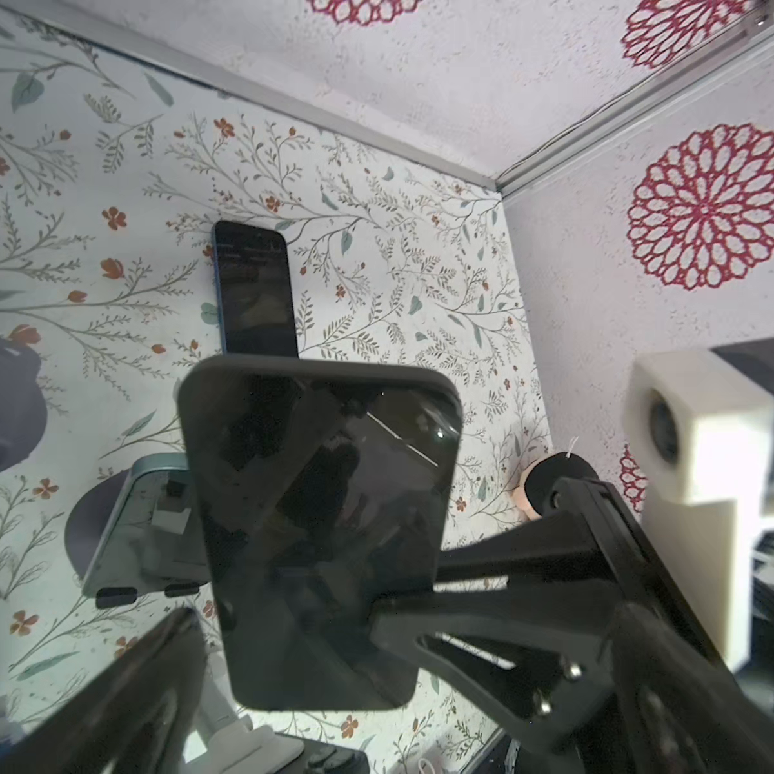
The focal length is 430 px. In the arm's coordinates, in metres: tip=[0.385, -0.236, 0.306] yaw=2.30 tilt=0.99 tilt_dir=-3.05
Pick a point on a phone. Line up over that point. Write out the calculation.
Phone: pixel (322, 447)
Going straight down, the gripper lands at: (276, 597)
Offset right in the image ≈ -0.011 m, after correcting for the viewing angle (in raw pixels, the point is right of the landing spot)
Offset up in the image ≈ 0.039 m
Image right, in the arm's axes = (cos(yaw), sin(yaw)) = (cos(2.30), sin(2.30)) = (-0.666, 0.746)
Image up, in the arm's axes = (-sin(yaw), cos(yaw)) = (-0.746, -0.666)
Move = offset right * image right + offset up * image up = -0.011 * (-0.666, 0.746) + 0.039 * (-0.746, -0.666) = (-0.022, -0.034) m
New position = tip + move = (0.385, -0.236) + (-0.022, -0.034) = (0.363, -0.270) m
Distance to move = sqrt((-0.022)^2 + (-0.034)^2) = 0.040 m
Lined up already (within 0.02 m)? 0.040 >= 0.02, so no
